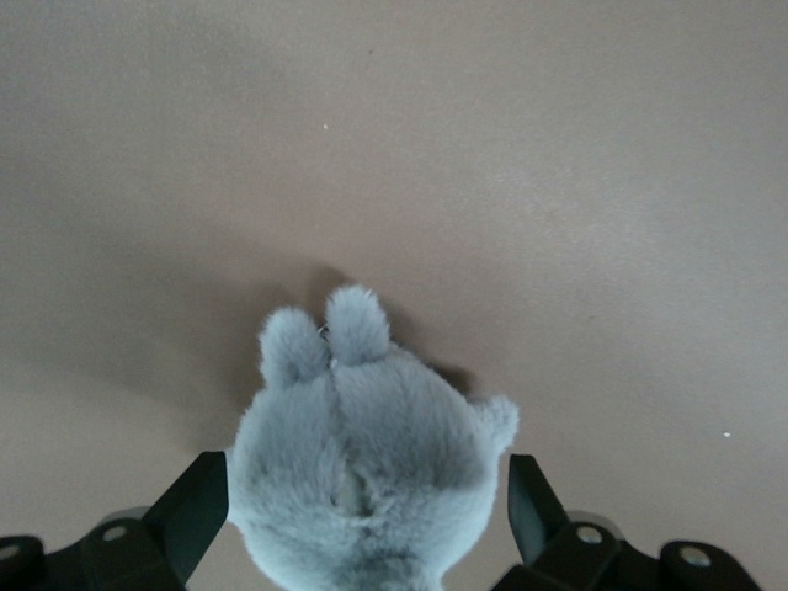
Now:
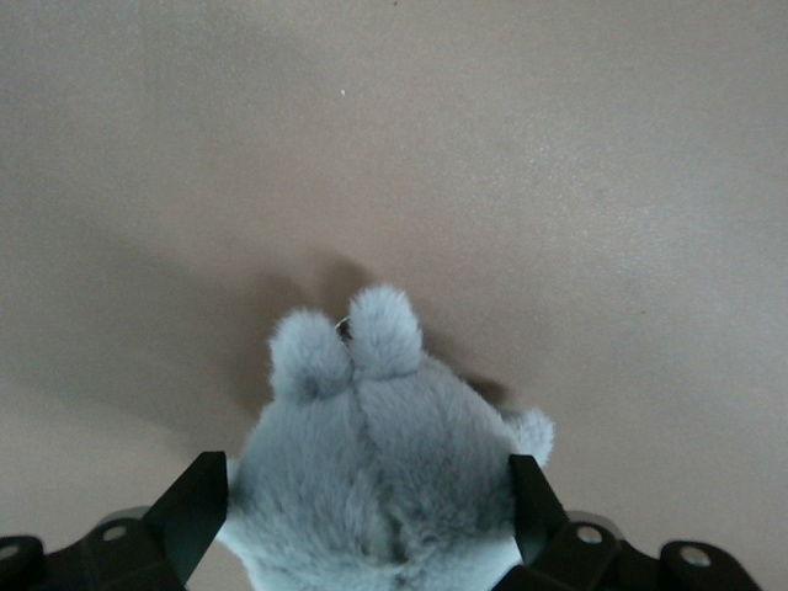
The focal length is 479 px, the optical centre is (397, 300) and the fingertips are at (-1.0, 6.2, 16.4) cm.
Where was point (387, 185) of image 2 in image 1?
[364, 206]
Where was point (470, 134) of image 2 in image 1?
[437, 163]
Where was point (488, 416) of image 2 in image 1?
[450, 397]
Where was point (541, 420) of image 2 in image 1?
[505, 404]
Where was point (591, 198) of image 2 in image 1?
[543, 218]
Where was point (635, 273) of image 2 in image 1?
[584, 283]
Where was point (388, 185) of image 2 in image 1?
[365, 206]
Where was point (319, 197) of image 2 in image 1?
[304, 216]
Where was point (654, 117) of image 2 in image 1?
[596, 148]
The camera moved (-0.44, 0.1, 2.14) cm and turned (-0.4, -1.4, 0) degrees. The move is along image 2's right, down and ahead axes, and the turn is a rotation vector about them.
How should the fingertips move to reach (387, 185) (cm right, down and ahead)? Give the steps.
Match in image 1: (364, 206)
Lens distortion: small
With the camera's turn undone = (364, 206) rotated by (0.4, 1.4, 0) degrees = (376, 203)
Parallax in y = 203 - 185 = 18 px
Pixels from centre = 203 - 300 = -97 px
Depth = (focal length * move down - pixels from centre * move ahead) / parallax = (479 * 0.1 - (-97) * 2.14) / 18 = (47.9 - (-207.58)) / 18 = 255.48 / 18 = 14.2 cm
Right of the camera = (x - centre x) * depth / focal length = (387 - 397) * 14.2 / 479 = -0.3 cm
Down from the camera = (y - centre y) * depth / focal length = (185 - 300) * 14.2 / 479 = -3.4 cm
From the fingertips = (right, down, depth) - fingertips = (-0.3, -3.4, 14.2) - (-1.0, 6.2, 16.4) = (0.7, -9.6, -2.2) cm
Between the fingers? no
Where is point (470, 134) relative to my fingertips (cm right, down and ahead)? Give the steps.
Match in image 1: (437, 163)
Lens distortion: small
With the camera's turn undone = (437, 163) rotated by (0.4, 1.4, 0) degrees = (449, 159)
Parallax in y = 159 - 134 = 25 px
Pixels from centre = 159 - 300 = -141 px
Depth = (focal length * move down - pixels from centre * move ahead) / parallax = (479 * 0.1 - (-141) * 2.14) / 25 = (47.9 - (-301.74)) / 25 = 349.64 / 25 = 14.0 cm
Right of the camera = (x - centre x) * depth / focal length = (470 - 397) * 14.0 / 479 = 2.1 cm
Down from the camera = (y - centre y) * depth / focal length = (134 - 300) * 14.0 / 479 = -4.9 cm
From the fingertips = (right, down, depth) - fingertips = (2.1, -4.9, 14.0) - (-1.0, 6.2, 16.4) = (3.1, -11.1, -2.4) cm
Between the fingers? no
